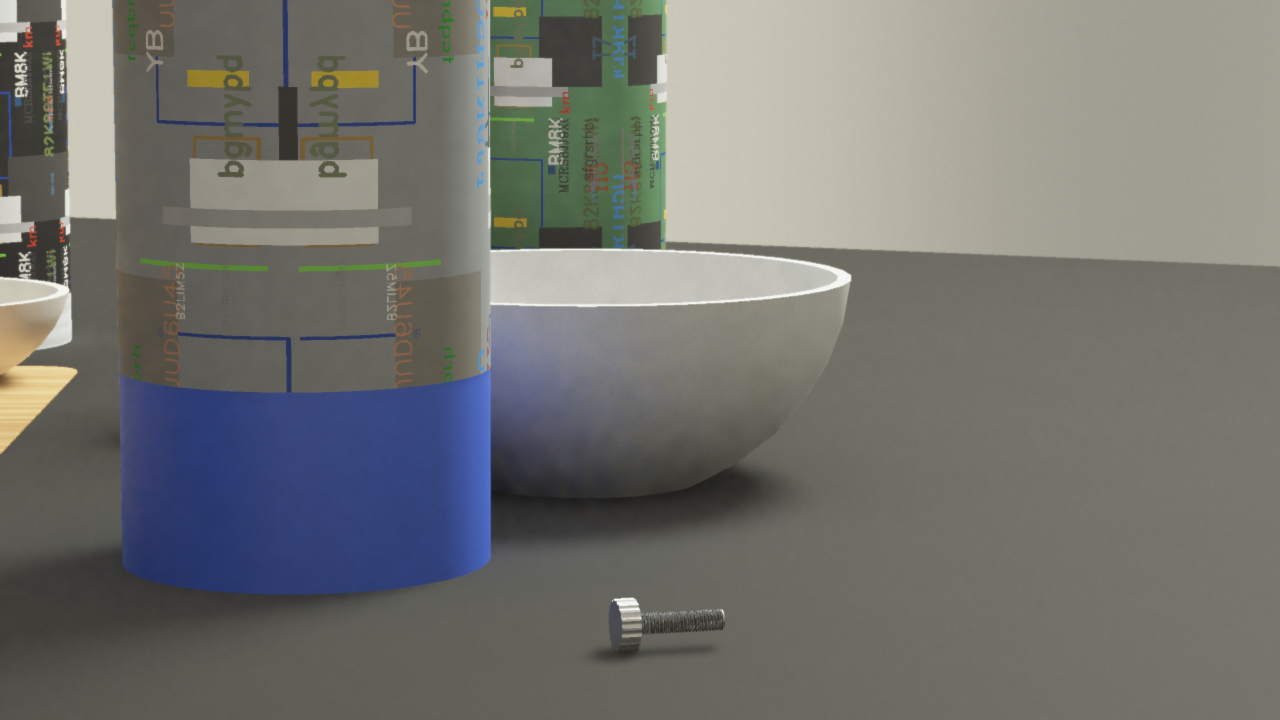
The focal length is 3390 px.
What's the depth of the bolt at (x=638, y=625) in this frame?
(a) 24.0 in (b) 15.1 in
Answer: a
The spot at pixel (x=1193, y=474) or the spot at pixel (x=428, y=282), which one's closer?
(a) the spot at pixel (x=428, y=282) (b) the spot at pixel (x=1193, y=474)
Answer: a
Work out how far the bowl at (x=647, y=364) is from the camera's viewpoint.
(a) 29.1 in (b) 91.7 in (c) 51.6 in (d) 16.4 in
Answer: a
